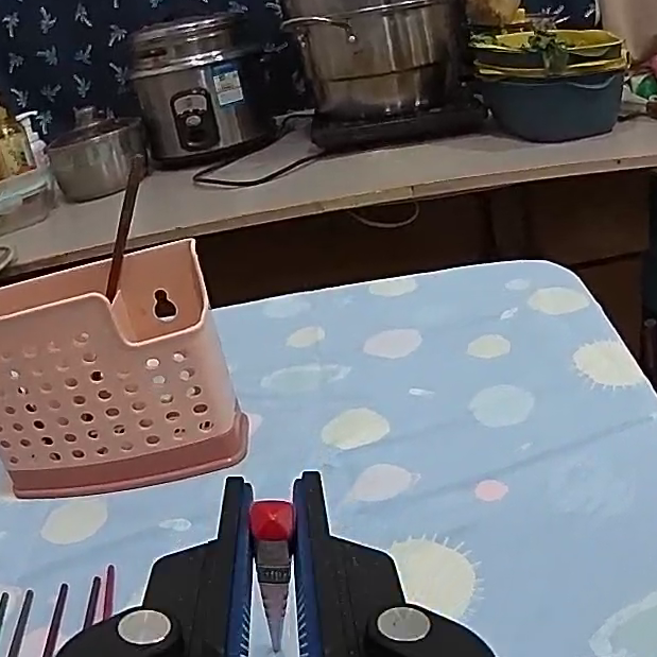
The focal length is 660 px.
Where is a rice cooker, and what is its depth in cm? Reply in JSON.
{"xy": [197, 81], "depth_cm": 105.5}
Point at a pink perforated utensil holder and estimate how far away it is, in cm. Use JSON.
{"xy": [91, 396], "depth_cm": 42.0}
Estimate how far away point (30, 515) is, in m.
0.443
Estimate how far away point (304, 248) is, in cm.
94.6
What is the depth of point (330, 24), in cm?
91.0
